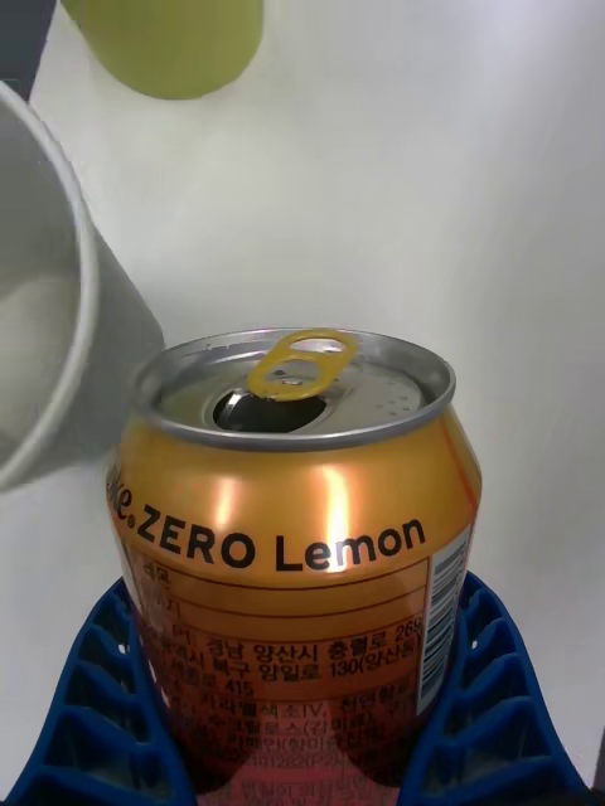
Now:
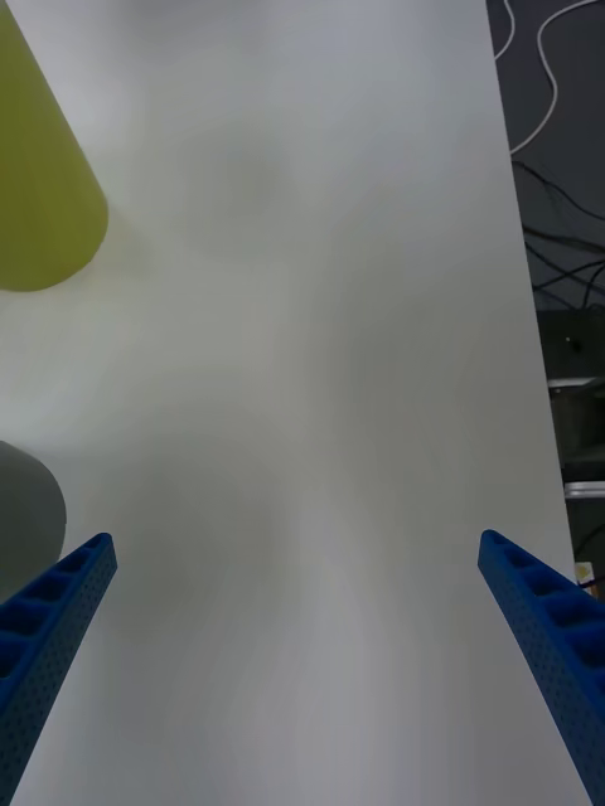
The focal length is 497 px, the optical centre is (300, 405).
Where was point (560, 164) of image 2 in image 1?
out of view
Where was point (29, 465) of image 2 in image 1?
[145, 308]
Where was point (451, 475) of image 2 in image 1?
[558, 431]
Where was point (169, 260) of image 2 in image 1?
[324, 109]
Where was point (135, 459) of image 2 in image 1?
[247, 328]
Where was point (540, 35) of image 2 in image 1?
out of view
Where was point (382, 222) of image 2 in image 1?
[568, 139]
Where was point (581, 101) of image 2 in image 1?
out of view
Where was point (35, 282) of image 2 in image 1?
[167, 88]
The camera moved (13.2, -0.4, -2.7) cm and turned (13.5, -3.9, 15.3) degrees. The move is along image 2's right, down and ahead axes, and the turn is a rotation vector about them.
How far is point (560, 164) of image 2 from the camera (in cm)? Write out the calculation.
Match in image 1: out of view, so can't triangulate
Estimated depth ≈ 148.2 cm
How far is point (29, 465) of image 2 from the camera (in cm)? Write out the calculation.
Match in image 1: (145, 308)
Lens distortion: small
With the camera's turn undone = (145, 308) rotated by (-13.5, 3.9, -15.3) degrees = (178, 464)
Parallax in x = 178 - 29 = 149 px
Pixels from centre = 178 - 300 = -122 px
Depth = (focal length × move right - pixels from centre × move ahead) / parallax = (497 × 13.2 - (-122) × (-2.7)) / 149 = (6560.4 - 329.4) / 149 = 6231 / 149 = 41.8 cm
